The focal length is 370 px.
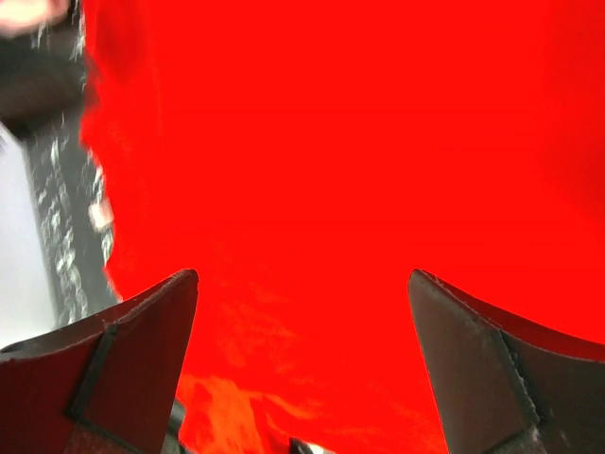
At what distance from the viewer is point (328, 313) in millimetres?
285

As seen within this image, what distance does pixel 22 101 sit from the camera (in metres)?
0.295

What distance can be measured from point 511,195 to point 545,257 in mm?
37

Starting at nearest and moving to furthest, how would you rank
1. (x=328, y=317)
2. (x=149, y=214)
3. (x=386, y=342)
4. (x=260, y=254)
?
(x=386, y=342) → (x=328, y=317) → (x=260, y=254) → (x=149, y=214)

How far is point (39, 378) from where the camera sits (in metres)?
0.062

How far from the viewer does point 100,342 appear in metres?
0.081

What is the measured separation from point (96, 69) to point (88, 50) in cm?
2.5

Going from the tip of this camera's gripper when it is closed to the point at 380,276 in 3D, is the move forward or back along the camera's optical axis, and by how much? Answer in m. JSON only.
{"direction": "forward", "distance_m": 0.103}

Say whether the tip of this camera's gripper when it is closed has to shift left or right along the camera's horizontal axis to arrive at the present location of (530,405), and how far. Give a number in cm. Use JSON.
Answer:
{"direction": "right", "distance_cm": 4.5}

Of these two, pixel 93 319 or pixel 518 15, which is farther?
pixel 518 15

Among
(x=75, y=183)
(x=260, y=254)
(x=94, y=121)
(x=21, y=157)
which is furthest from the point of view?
(x=21, y=157)

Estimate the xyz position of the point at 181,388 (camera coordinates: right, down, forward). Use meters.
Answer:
(-0.150, 0.189, 0.441)

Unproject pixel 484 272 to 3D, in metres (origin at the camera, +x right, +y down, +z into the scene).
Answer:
(0.102, 0.024, 0.211)

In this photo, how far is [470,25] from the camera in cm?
19.0

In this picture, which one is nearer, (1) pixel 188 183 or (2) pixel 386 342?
(2) pixel 386 342

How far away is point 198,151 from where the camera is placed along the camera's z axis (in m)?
0.327

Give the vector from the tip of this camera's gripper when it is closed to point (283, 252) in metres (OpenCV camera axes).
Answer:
(-0.017, -0.003, 0.148)

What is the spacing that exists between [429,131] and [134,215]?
332mm

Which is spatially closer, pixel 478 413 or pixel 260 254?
pixel 478 413

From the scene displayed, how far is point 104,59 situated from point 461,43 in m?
0.360

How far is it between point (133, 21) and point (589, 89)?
36.2 cm

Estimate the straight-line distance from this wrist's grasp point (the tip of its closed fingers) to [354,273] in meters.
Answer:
0.120

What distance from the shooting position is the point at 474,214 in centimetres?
20.7

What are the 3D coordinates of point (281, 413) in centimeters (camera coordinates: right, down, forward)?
(-2.3, 17.0, 34.3)

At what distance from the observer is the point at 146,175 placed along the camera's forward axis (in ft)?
1.248

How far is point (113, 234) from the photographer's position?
1.494 feet

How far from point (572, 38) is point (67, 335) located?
0.738 ft
